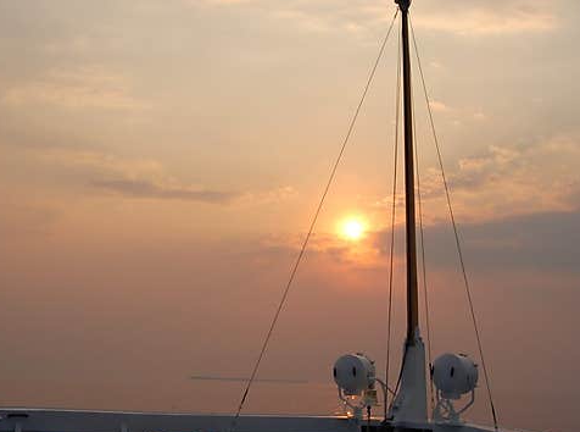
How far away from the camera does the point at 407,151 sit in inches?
629

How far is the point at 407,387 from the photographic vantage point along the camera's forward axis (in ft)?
46.6

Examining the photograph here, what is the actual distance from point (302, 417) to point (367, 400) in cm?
119

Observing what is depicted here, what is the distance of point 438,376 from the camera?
46.0ft

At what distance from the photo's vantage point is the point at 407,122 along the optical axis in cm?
1629

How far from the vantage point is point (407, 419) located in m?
13.8

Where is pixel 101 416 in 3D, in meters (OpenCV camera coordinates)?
(-3.07, 3.29, 13.54)

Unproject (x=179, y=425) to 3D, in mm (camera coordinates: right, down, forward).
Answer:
(-1851, 3519, 13849)

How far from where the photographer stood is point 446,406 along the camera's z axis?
13729 mm

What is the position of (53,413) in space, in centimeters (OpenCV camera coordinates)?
(-386, 322, 1356)

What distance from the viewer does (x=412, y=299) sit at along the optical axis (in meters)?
14.9

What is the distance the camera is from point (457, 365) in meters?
13.9

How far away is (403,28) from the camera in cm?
1688
